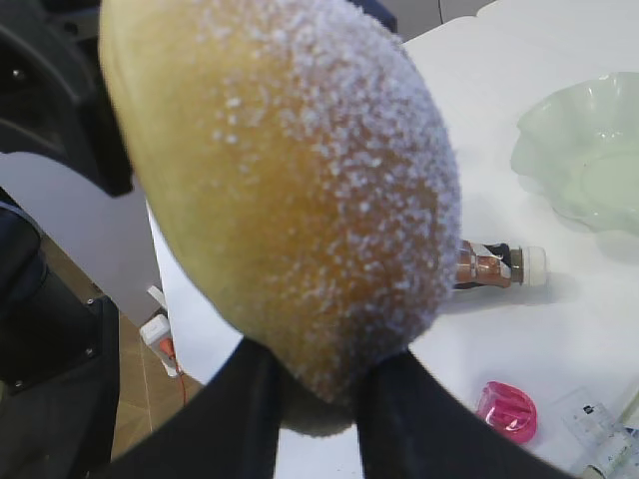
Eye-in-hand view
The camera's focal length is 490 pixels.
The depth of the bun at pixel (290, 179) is 3 inches.
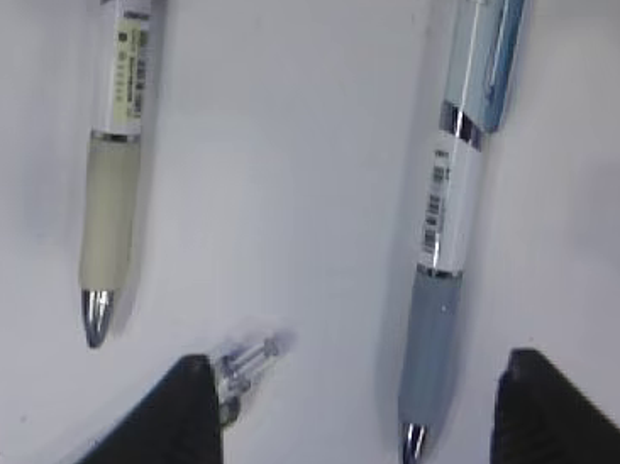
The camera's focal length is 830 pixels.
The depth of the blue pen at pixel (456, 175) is 8 inches.
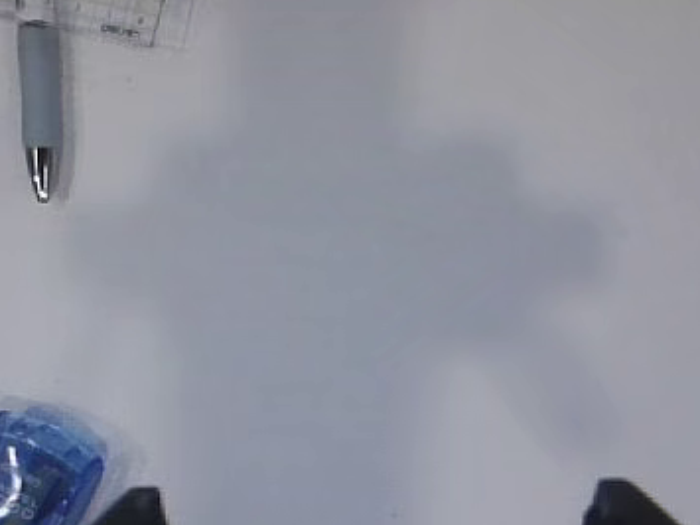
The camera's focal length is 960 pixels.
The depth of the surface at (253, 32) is 12 inches.
